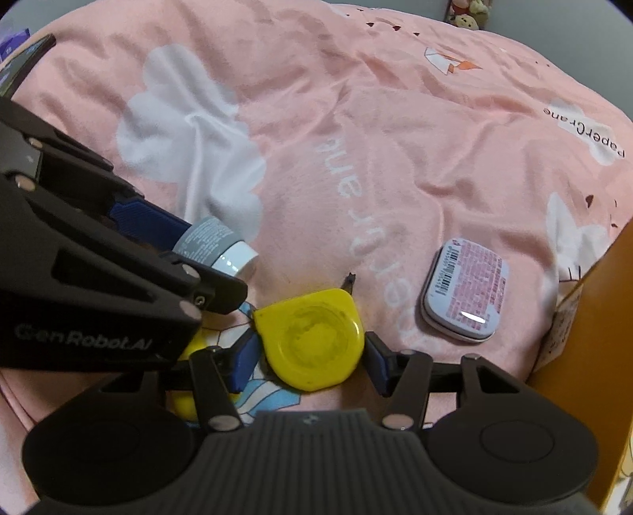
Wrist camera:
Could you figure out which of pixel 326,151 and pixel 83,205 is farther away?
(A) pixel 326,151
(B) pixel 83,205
A
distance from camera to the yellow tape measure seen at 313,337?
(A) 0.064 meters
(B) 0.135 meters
B
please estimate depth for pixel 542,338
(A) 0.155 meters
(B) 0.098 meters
A
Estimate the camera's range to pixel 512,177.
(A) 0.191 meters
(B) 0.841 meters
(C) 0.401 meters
A
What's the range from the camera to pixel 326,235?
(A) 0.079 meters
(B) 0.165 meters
B
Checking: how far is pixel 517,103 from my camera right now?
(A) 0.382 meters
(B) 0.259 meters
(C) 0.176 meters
B
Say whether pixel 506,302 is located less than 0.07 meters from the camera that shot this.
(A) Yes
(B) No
B
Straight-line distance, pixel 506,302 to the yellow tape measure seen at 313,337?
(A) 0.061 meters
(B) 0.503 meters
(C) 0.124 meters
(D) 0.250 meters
C
